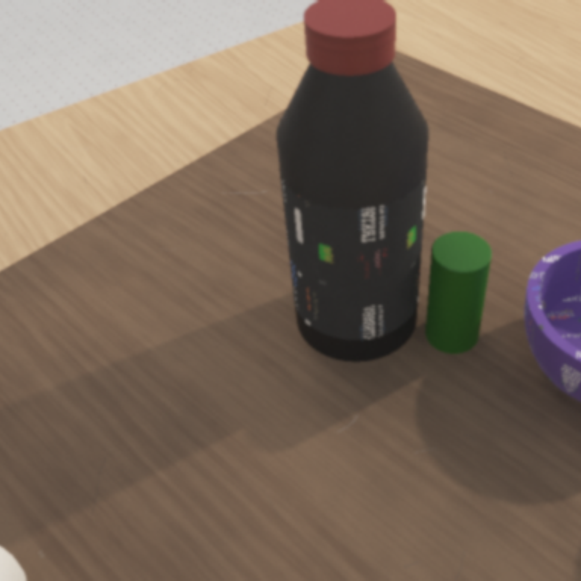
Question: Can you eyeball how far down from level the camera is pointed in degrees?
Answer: 45

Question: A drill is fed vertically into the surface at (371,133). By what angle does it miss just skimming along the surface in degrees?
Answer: 28

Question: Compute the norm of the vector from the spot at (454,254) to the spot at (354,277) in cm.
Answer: 4.2

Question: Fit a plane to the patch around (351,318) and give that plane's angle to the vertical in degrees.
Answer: 0

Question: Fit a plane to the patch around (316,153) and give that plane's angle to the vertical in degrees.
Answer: 28

